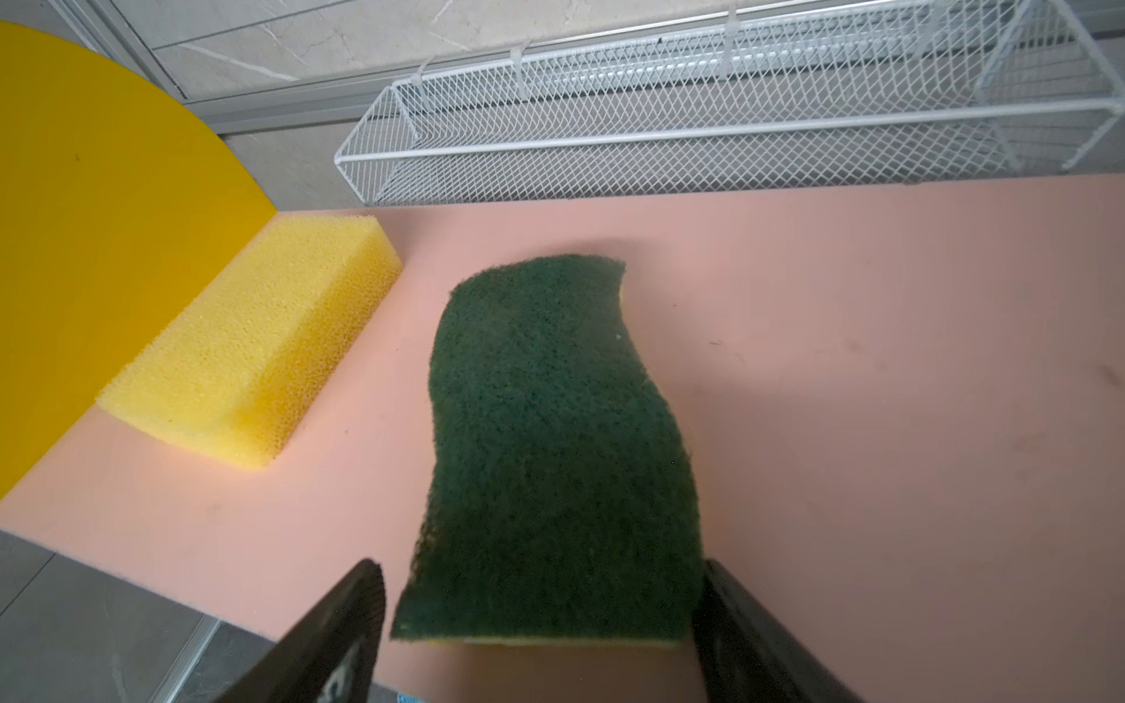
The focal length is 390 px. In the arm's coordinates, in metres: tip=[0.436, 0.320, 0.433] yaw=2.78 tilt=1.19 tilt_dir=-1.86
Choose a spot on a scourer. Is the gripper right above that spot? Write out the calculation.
Scourer: at (554, 426)
Spot straight below the gripper: (543, 591)
Error right in the image ≈ 0.008 m
Error up in the image ≈ 0.030 m
Image right, in the arm's axes = (cos(yaw), sin(yaw)) = (cos(2.78), sin(2.78)) = (-0.935, 0.354)
Image up, in the arm's axes = (-sin(yaw), cos(yaw)) = (-0.354, -0.935)
Move = error right · image right + error up · image up = 0.008 · (-0.935, 0.354) + 0.030 · (-0.354, -0.935) = (-0.018, -0.025) m
Goal = tip + move = (0.436, 0.320) + (-0.018, -0.025) = (0.418, 0.295) m
Distance to move = √((-0.018)² + (-0.025)²) = 0.031 m
Lined up (within 0.02 m)? 0.031 ≥ 0.02, so no
